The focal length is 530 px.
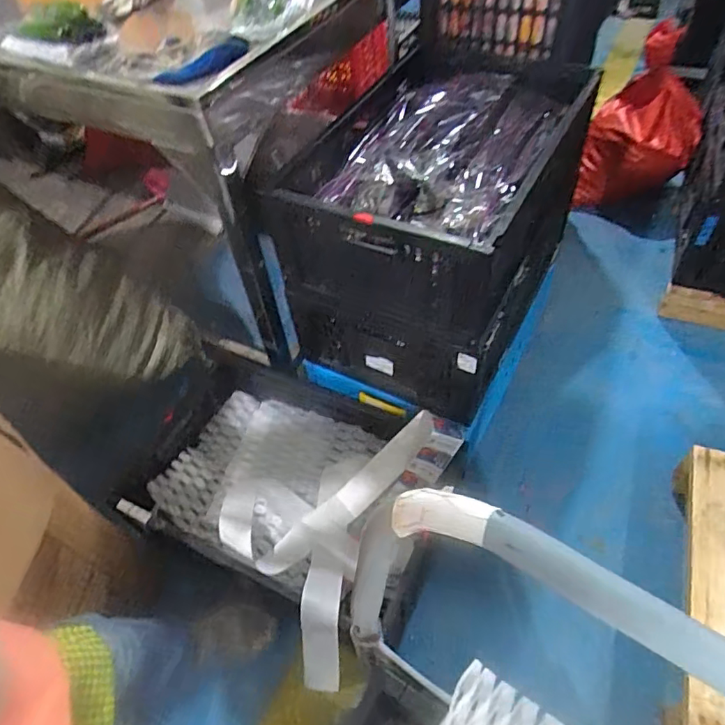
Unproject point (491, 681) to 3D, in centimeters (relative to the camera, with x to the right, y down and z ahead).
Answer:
(10.5, 26.1, 43.3)

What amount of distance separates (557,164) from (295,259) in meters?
0.507

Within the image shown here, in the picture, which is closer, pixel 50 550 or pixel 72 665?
pixel 72 665

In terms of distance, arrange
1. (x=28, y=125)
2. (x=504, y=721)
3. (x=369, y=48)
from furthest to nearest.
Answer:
(x=28, y=125) → (x=369, y=48) → (x=504, y=721)

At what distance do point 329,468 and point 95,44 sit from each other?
2.816ft

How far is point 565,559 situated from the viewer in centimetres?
32.2

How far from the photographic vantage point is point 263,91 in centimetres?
132.0

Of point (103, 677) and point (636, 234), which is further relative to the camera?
point (636, 234)

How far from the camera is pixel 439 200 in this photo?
0.897 meters

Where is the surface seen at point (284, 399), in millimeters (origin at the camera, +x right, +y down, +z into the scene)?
(-179, 84, 1208)

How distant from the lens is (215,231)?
71.53 inches

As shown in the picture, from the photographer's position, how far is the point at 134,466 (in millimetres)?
1084

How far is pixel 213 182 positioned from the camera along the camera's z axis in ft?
2.819

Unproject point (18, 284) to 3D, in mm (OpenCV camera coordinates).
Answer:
(-636, -144, 977)

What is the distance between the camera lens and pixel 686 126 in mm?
1555

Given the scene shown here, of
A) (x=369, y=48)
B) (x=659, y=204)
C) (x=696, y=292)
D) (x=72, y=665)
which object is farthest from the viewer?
(x=369, y=48)

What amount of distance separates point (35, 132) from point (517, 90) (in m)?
2.166

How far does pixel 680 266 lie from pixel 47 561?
1533 millimetres

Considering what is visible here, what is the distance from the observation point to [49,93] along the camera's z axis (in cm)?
87.6

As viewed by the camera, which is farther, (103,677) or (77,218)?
(77,218)

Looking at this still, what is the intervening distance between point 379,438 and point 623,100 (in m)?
1.400

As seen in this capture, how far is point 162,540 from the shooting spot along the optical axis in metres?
1.086

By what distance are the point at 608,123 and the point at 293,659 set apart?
1.815m
